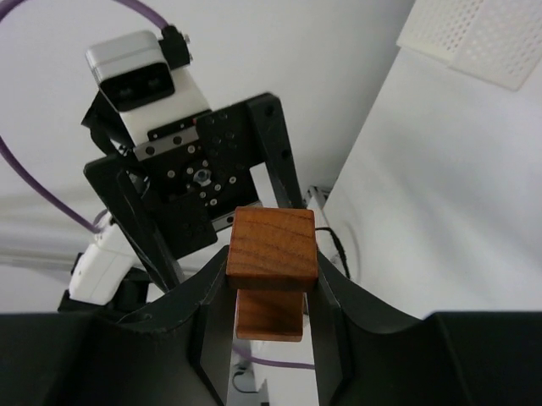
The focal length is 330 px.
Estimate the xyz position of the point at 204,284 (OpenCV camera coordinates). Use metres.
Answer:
(-0.021, 0.023, 0.097)

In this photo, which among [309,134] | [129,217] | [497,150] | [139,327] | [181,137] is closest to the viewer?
[139,327]

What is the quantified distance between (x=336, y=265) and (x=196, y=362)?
63.1 cm

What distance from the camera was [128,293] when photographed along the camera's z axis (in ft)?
1.655

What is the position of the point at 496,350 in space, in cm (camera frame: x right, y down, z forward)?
(2.1, 1.4, 3.1)

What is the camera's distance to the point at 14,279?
894mm

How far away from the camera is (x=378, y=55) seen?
692mm

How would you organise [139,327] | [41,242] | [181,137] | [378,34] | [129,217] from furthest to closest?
[41,242] → [378,34] → [181,137] → [129,217] → [139,327]

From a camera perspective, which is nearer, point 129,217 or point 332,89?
point 129,217

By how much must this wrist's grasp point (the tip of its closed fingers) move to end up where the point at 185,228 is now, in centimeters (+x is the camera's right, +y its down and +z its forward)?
(-6.7, -0.5, 10.6)

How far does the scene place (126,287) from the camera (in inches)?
19.95

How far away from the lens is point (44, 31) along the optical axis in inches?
22.77

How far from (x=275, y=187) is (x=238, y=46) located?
1.672 feet

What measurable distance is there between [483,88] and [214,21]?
46.9 cm

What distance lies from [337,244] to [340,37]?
0.412 m

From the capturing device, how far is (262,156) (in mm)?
244

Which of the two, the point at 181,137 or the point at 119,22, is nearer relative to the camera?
the point at 181,137

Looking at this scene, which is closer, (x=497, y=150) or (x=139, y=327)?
(x=139, y=327)

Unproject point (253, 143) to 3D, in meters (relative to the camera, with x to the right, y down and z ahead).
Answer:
(-0.018, -0.048, 0.250)

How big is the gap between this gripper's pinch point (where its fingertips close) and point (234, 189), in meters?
0.126

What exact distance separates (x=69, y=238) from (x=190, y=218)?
769 mm

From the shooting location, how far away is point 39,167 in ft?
2.404

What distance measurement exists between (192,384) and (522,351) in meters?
0.060

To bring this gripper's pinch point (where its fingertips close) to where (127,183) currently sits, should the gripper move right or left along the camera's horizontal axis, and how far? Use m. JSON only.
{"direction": "left", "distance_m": 0.093}

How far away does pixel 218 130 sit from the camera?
23.8cm

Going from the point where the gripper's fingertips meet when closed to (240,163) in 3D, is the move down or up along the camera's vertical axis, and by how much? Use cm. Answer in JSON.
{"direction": "up", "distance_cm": 5.5}

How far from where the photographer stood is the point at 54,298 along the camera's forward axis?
3.139 feet
